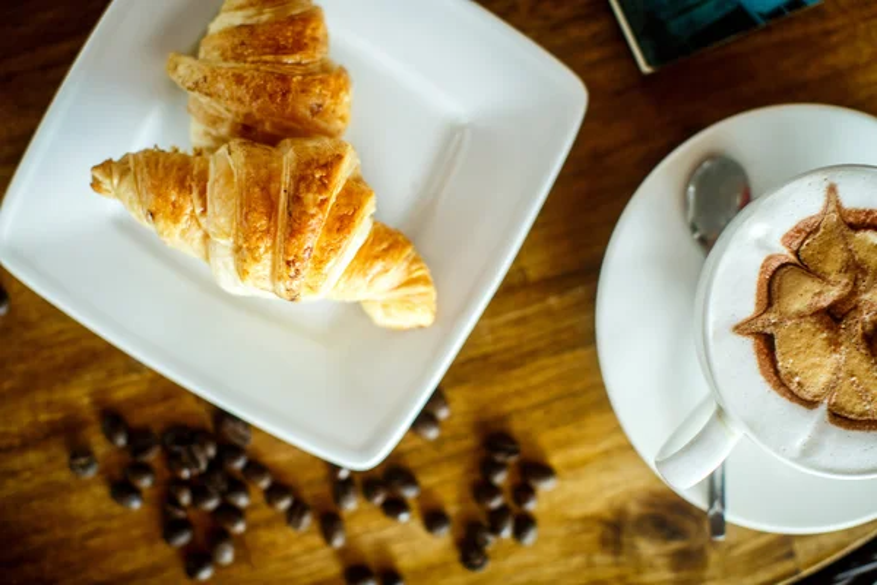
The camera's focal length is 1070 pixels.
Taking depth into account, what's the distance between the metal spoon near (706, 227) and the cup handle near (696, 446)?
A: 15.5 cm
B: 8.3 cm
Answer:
B
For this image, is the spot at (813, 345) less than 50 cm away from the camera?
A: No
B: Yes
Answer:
B
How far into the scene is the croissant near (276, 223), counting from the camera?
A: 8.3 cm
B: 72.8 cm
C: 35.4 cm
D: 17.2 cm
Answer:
C
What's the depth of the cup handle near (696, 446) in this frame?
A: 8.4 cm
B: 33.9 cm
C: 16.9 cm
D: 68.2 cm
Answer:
B
